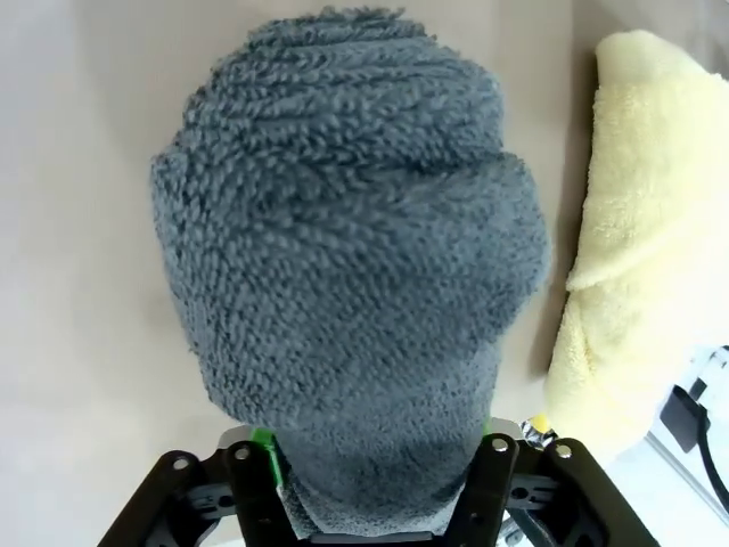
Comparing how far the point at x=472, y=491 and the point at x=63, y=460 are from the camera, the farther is the point at x=63, y=460.
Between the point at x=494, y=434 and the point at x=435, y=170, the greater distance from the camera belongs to the point at x=494, y=434.
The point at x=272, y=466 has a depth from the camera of 9.6 centimetres.
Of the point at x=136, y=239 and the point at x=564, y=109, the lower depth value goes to the point at x=136, y=239.
